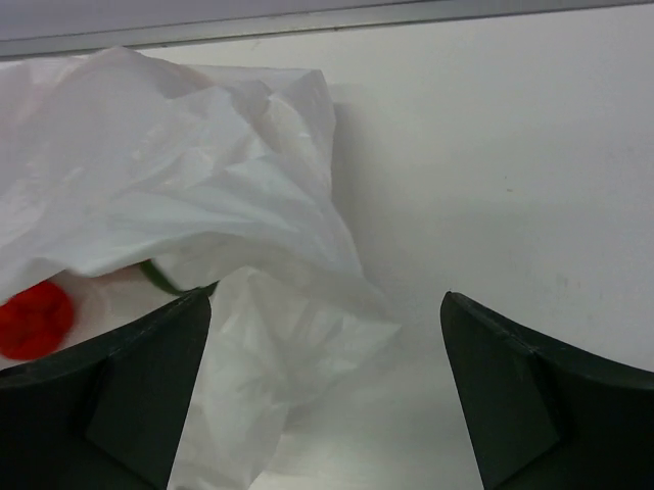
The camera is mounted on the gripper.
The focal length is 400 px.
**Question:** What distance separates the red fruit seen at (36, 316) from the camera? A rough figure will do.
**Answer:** About 29 cm from the camera.

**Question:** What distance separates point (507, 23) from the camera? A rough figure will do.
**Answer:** About 33 cm from the camera.

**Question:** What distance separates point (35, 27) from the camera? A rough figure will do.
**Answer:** About 42 cm from the camera.

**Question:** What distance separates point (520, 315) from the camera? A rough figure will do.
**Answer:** About 26 cm from the camera.

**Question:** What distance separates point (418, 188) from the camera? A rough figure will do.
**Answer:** About 30 cm from the camera.

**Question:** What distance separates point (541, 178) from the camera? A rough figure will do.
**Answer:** About 29 cm from the camera.

